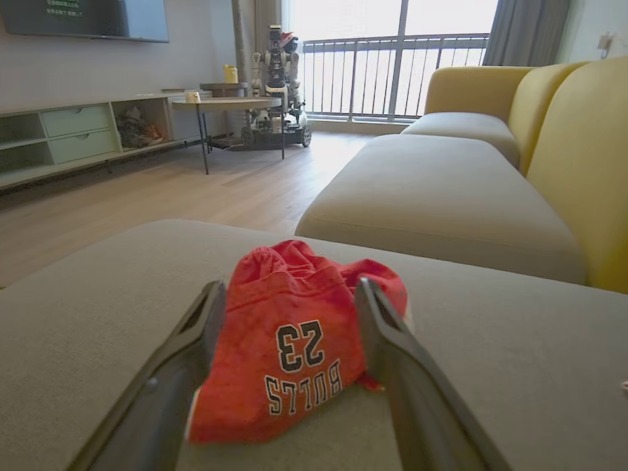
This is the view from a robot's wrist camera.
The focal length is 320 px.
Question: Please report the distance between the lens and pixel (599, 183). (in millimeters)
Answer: 715 mm

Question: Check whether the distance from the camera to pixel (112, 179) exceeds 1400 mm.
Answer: yes

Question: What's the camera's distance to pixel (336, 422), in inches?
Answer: 9.0 in

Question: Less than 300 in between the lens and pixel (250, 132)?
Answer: yes

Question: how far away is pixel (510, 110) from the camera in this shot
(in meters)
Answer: 2.466 m

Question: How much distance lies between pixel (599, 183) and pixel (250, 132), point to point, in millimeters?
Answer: 2790 mm

